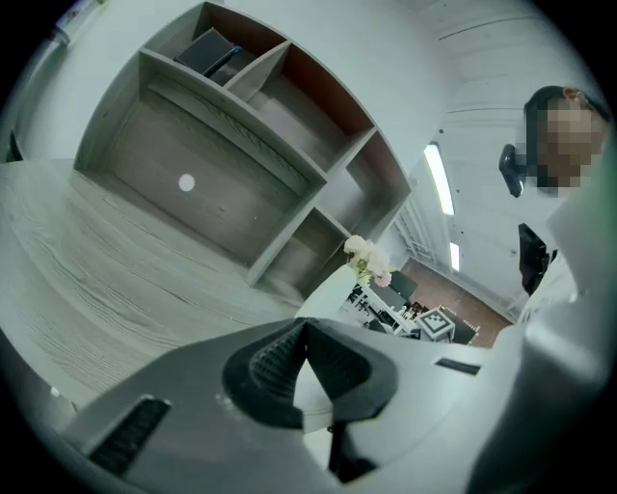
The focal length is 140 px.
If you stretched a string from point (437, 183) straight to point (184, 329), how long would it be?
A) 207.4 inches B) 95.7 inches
B
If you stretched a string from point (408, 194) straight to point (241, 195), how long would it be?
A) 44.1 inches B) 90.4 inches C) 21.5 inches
C
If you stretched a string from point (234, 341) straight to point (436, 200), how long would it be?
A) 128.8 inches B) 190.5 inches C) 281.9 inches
A
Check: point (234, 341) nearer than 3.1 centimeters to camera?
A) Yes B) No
B
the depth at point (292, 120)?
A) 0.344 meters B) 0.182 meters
A
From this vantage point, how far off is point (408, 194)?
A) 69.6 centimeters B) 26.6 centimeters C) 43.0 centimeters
C
